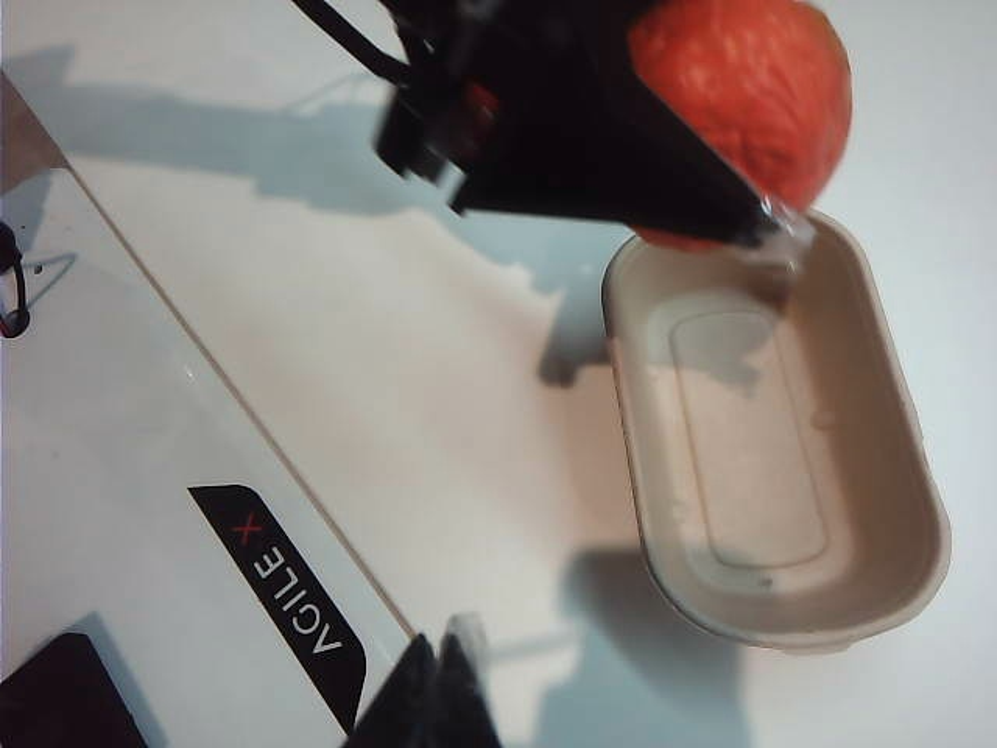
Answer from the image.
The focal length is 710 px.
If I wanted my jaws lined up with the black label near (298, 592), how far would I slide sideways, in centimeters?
It's 9.6 centimeters left.
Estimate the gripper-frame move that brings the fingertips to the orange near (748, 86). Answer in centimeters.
Move 6.7 centimeters right, 4.9 centimeters up and 12.8 centimeters forward.
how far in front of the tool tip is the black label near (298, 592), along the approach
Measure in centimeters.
About 17.4 centimeters along the axis.
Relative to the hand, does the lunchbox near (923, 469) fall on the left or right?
Right!
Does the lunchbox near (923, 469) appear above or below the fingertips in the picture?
In the picture, the lunchbox near (923, 469) is above the fingertips.
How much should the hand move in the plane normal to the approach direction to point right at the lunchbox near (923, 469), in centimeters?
It's 16.4 centimeters right and 9.2 centimeters down.
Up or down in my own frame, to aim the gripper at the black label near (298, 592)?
It's down in the gripper's frame.
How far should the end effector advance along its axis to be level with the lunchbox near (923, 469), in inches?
Estimated 6.0 inches.
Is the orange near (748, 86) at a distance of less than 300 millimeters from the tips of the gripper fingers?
Yes.
